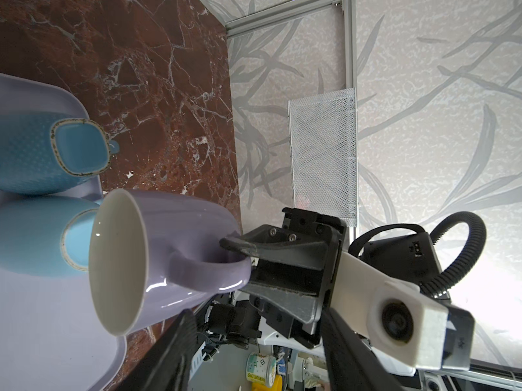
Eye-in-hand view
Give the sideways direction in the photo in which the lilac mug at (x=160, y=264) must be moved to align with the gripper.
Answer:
Right
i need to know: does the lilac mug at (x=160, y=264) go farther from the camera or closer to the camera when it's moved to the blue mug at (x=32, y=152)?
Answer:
Farther
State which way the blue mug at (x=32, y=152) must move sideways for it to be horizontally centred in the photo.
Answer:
Right
